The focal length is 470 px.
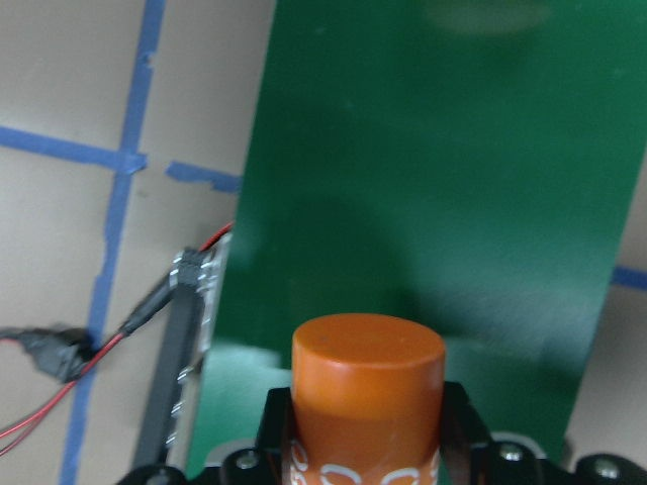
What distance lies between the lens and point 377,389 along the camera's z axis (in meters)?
0.123

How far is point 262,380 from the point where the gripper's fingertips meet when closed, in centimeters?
4.6

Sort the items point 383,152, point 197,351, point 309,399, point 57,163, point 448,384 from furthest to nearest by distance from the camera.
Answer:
1. point 57,163
2. point 197,351
3. point 383,152
4. point 448,384
5. point 309,399

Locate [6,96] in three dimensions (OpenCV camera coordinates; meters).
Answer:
(-0.165, -0.076, 0.241)

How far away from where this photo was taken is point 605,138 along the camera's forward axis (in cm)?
17.4

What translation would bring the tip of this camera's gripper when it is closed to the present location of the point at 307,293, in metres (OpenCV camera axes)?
(-0.020, -0.038, 0.021)

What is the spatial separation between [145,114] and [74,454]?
19.5cm

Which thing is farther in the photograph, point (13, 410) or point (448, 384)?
point (13, 410)

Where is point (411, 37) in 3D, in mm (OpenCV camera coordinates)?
(31, -75, 170)

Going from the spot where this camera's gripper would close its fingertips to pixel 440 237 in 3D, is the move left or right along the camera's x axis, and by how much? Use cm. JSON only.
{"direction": "right", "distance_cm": 3.1}

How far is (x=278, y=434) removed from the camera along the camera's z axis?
12.5 centimetres

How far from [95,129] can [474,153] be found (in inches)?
7.48

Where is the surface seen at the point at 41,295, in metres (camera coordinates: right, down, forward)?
(-0.154, 0.028, 0.254)

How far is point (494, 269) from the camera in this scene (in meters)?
0.180

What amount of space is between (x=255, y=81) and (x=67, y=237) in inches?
5.13

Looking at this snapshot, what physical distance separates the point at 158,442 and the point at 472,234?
0.155 m

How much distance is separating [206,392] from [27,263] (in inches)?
5.50

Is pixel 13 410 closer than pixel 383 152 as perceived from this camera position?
No

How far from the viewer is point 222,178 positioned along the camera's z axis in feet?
0.812

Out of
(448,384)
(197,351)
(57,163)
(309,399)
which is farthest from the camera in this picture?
(57,163)

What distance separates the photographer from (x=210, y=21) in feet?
0.780

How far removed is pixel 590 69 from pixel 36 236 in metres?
0.270

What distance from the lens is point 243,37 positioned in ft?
0.783

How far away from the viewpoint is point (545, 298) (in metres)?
0.181

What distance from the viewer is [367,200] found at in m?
0.177

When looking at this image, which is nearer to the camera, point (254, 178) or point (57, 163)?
point (254, 178)

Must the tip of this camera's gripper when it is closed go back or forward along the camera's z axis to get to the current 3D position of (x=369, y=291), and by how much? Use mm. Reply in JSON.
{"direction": "forward", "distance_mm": 21}
